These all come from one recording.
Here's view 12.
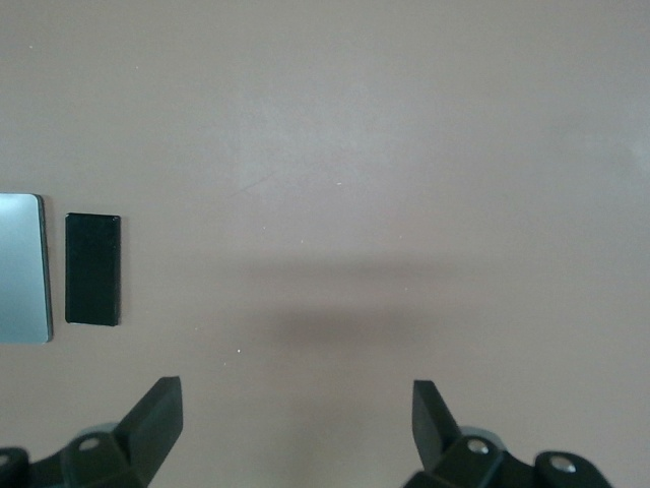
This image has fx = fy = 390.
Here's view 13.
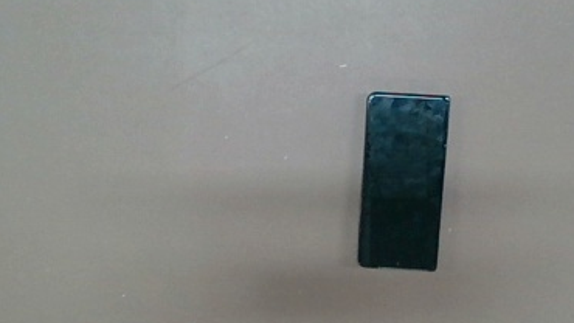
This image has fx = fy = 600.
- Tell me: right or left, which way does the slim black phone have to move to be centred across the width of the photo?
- left
